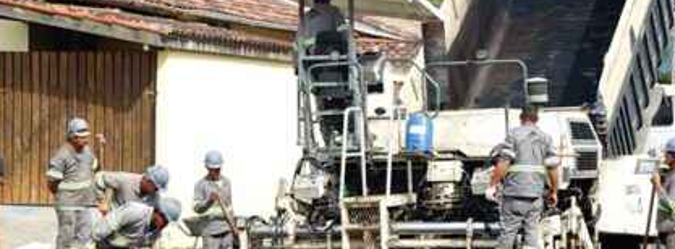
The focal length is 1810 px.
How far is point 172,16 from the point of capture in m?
25.0

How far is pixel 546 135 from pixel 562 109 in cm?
179

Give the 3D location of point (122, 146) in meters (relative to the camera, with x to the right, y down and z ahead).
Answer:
(-2.63, 0.27, 22.26)

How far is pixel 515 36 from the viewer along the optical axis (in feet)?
60.0

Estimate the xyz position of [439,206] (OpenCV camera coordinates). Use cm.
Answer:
(88, 71, 1563)

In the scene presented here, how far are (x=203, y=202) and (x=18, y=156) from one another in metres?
6.25

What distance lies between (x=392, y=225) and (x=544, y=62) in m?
3.62

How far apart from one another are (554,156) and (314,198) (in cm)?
207

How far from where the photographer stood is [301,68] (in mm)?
15491

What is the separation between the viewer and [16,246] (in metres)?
21.2

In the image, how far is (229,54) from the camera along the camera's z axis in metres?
23.6

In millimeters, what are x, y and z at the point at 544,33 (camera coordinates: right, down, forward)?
(2097, -926, 18201)

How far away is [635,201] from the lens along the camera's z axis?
17.1m

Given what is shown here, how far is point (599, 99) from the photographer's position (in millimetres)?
16639

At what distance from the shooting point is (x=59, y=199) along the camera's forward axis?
57.0 feet

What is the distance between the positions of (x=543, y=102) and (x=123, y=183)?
397 cm

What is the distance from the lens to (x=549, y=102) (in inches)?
679

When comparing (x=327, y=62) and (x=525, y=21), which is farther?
(x=525, y=21)

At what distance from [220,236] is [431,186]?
224 cm

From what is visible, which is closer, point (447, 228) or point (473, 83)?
point (447, 228)

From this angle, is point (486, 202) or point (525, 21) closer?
point (486, 202)
